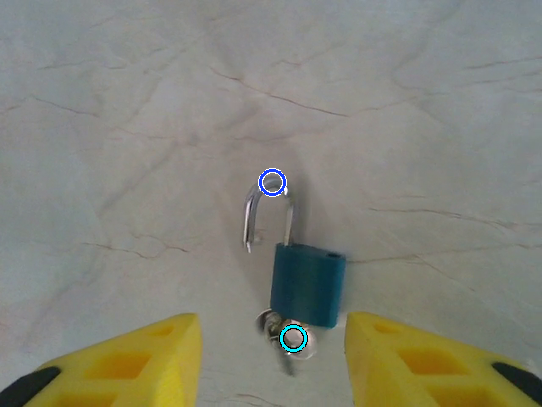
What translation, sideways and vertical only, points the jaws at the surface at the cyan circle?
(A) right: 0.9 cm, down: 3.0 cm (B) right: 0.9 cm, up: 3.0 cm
(A) right: 0.9 cm, down: 3.0 cm
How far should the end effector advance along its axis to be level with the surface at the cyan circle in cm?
2.4 cm
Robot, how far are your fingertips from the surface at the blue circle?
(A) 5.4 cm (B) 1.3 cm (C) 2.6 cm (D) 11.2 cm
(A) 5.4 cm
